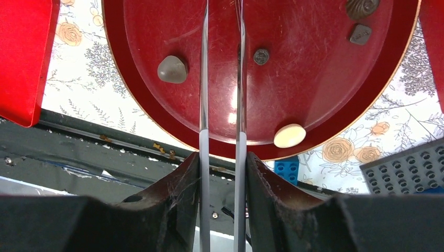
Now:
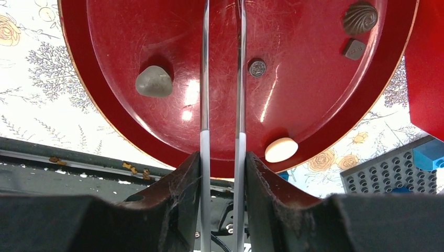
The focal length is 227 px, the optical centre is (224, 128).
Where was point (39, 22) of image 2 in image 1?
[93, 26]
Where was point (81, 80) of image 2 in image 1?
[117, 68]
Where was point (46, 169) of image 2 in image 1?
[96, 143]
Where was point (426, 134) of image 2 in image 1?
out of view
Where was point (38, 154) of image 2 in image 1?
[92, 132]
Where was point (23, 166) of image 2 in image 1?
[82, 140]
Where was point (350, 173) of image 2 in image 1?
[369, 166]
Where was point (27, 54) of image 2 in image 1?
[85, 51]
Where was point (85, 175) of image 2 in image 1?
[123, 151]
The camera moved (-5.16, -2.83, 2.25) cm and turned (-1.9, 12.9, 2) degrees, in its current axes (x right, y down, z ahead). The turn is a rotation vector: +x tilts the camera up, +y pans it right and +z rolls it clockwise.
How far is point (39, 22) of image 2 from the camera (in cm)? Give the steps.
Match in image 1: (93, 26)
Lens distortion: small
Corrected for the turn = (93, 26) rotated by (1.9, -12.9, -2) degrees = (5, 3)
Disparity in x = 5 − 39 = -34 px
Pixels from centre = 5 − 224 = -219 px
Depth = (focal length × move right − pixels from centre × move ahead) / disparity = (227 × (-5.16) − (-219) × 2.25) / (-34) = (-1171.32 − (-492.75)) / (-34) = -678.57 / (-34) = 20.0 cm
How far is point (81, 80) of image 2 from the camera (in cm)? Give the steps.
Match in image 1: (117, 68)
Lens distortion: small
Corrected for the turn = (117, 68) rotated by (1.9, -12.9, -2) degrees = (41, 55)
Disparity in x = 41 − 81 = -40 px
Pixels from centre = 41 − 224 = -183 px
Depth = (focal length × move right − pixels from centre × move ahead) / disparity = (227 × (-5.16) − (-183) × 2.25) / (-40) = (-1171.32 − (-411.75)) / (-40) = -759.57 / (-40) = 19.0 cm
